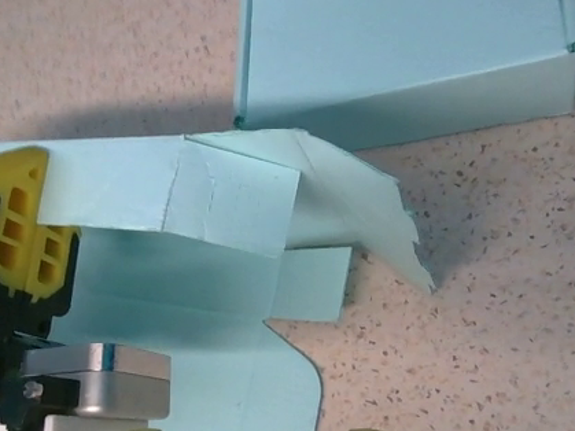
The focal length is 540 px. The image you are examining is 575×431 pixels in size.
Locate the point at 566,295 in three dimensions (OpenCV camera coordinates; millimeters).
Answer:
(114, 33, 226)

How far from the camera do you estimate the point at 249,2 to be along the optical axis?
29.7cm

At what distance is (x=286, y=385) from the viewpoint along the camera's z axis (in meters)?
0.253

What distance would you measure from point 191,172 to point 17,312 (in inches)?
3.52

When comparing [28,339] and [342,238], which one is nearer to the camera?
[28,339]

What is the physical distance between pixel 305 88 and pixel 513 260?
12.2 cm

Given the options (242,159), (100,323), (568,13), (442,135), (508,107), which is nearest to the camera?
(242,159)

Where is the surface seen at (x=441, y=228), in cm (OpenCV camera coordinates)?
(7.1, 0.6, 25.5)

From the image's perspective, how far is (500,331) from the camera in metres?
0.229

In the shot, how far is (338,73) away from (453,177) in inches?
2.88

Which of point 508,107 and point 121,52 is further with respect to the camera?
point 121,52

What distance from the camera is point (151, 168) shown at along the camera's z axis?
0.201m

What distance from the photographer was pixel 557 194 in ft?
0.794

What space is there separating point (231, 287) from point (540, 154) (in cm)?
16.1

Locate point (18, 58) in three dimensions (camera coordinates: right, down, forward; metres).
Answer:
(-0.223, -0.131, 0.438)

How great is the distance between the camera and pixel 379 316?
0.822 ft

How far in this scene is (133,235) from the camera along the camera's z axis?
0.323 metres

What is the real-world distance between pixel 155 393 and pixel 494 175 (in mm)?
178

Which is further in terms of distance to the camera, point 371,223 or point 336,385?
point 336,385

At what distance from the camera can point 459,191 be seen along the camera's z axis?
259 mm

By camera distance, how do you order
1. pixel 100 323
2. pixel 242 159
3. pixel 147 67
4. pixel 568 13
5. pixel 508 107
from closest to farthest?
pixel 242 159, pixel 568 13, pixel 508 107, pixel 100 323, pixel 147 67

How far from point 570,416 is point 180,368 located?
0.180 m

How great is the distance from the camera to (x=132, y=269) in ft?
1.032
